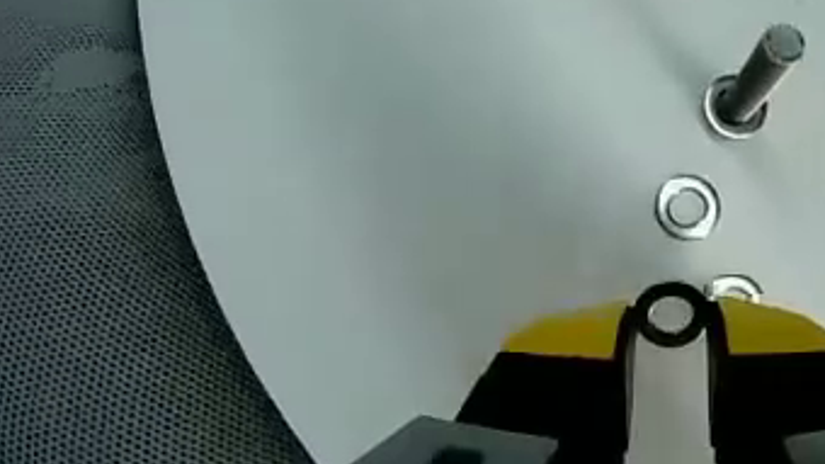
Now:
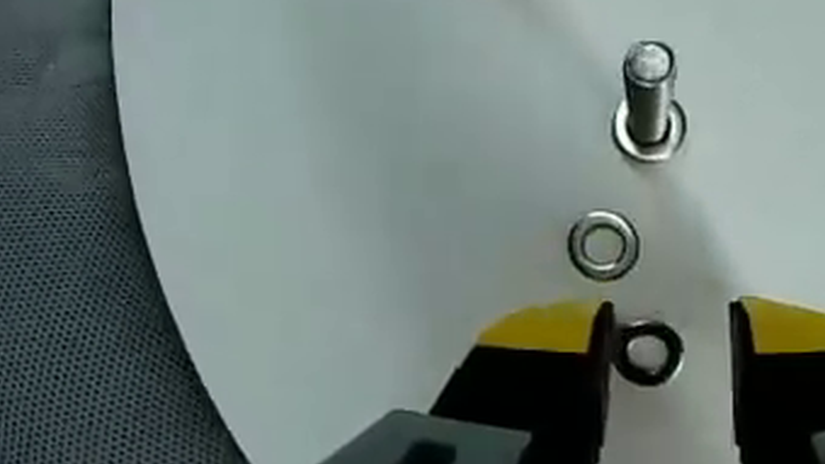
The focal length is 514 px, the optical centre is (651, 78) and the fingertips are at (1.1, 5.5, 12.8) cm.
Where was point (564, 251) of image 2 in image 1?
[648, 214]
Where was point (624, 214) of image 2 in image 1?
[709, 181]
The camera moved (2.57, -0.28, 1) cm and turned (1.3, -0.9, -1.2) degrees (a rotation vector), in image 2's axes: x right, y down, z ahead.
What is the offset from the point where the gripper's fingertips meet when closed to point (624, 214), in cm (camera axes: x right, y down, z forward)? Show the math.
Match in image 1: (709, 181)
Lens distortion: small
Without the rotation = (709, 181) rotated by (-1.3, 0.9, 1.2) degrees = (715, 195)
Disparity in x = 715 − 624 = 91 px
Pixels from centre = 715 − 651 = 64 px
Depth = (focal length × move right − pixels from centre × move ahead) ÷ disparity = (514 × 2.57 − 64 × 1) ÷ 91 = (1320.98 − 64) ÷ 91 = 1256.98 ÷ 91 = 13.8 cm
Right of the camera ≈ -0.7 cm
Down from the camera ≈ 3.8 cm
Offset = (right, down, depth) − fingertips = (-0.7, 3.8, 13.8) − (1.1, 5.5, 12.8) = (-1.8, -1.7, 1.0) cm
Is that point where the fingertips would close? maybe
